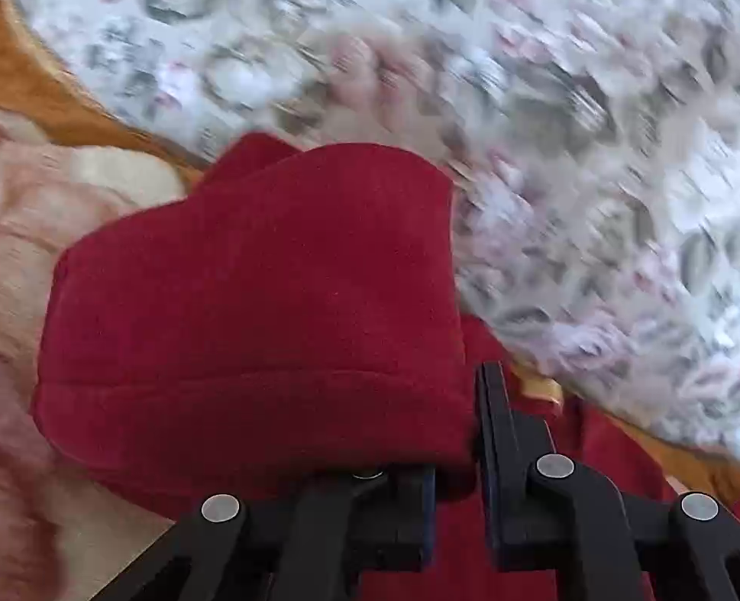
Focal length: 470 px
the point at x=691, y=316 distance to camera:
34.0 centimetres
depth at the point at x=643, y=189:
29.6 centimetres
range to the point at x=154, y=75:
27.8 centimetres
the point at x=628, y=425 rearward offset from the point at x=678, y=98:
14.4 centimetres
